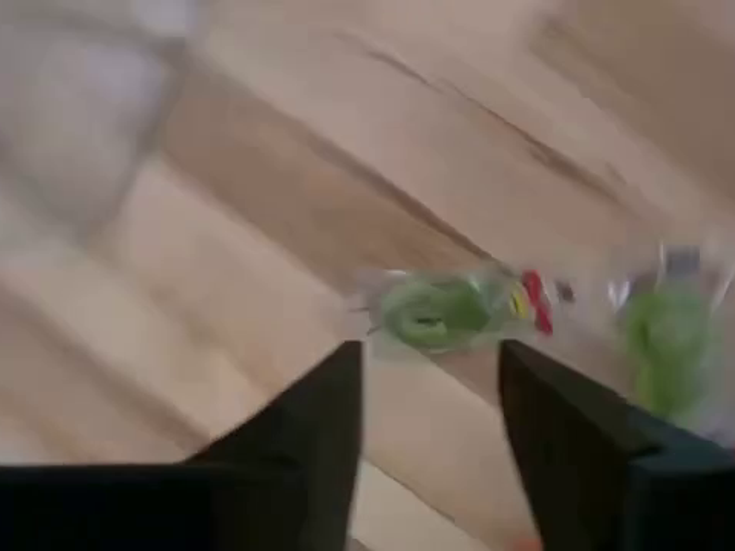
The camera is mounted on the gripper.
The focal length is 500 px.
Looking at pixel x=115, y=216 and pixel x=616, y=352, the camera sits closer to pixel x=616, y=352.
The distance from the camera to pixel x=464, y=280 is 16.8 centimetres.
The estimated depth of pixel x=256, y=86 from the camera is 16.6 centimetres.
